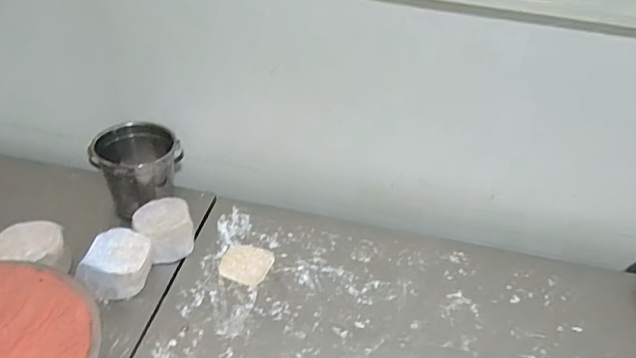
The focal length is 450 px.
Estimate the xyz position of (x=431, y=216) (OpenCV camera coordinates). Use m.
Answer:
(0.214, 0.071, 0.857)

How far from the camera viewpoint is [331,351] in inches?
25.72

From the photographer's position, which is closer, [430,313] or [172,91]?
[430,313]

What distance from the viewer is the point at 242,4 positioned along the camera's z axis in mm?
859

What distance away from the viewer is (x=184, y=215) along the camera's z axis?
0.737 m

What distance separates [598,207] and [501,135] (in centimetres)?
22.7

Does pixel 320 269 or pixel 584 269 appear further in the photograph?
pixel 584 269

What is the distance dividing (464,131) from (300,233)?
0.360 m

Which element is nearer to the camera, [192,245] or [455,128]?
[192,245]

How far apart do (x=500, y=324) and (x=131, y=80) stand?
80.6cm

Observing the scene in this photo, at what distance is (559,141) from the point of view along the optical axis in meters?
0.802

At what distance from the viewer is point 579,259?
0.875 meters

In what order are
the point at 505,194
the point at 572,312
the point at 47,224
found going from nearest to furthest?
the point at 47,224 → the point at 572,312 → the point at 505,194

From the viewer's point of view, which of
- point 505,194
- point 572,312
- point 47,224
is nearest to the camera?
point 47,224

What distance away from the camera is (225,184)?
0.886 m

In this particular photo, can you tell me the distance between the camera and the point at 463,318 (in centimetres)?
72.1

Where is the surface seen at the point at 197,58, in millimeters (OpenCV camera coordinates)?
(-236, -236, 887)

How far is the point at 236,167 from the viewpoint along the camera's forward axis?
2.913ft

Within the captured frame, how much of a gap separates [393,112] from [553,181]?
0.314 metres

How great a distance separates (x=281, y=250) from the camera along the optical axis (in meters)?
0.793

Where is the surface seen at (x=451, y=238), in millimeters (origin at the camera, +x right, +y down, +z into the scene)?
(251, 113, 854)

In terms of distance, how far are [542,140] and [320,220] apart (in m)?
0.424

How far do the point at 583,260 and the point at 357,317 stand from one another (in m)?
0.486
